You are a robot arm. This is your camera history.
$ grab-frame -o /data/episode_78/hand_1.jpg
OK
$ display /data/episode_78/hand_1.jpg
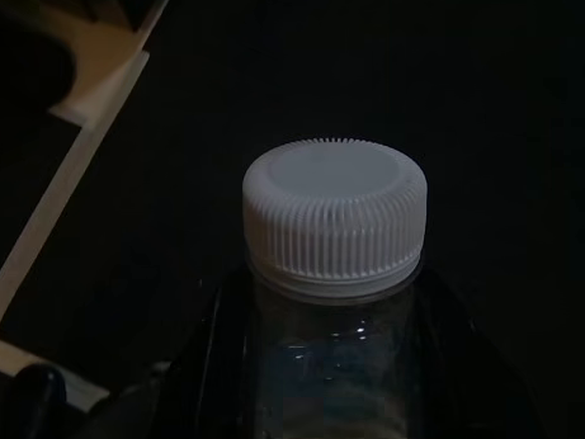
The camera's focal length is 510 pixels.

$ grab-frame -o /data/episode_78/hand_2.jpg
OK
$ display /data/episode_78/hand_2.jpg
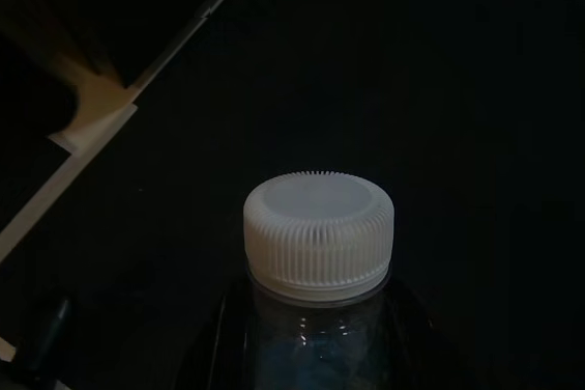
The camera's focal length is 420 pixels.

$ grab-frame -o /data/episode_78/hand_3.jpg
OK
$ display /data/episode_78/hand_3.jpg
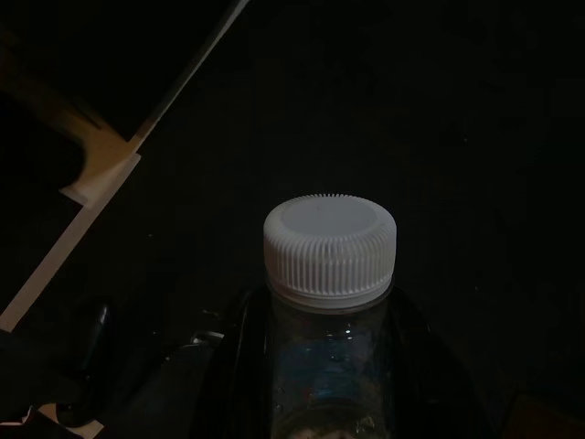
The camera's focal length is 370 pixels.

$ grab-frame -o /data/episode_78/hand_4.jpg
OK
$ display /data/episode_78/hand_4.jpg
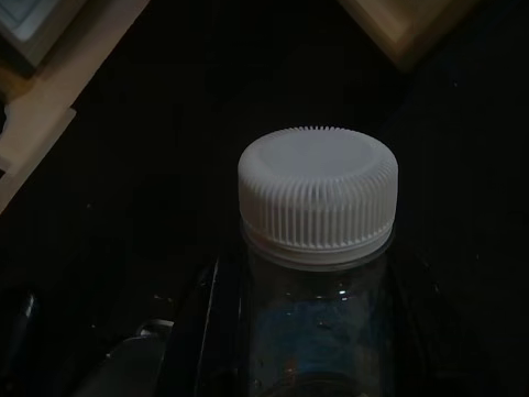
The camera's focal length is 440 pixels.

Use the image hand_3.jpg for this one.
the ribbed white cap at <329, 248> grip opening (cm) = 3
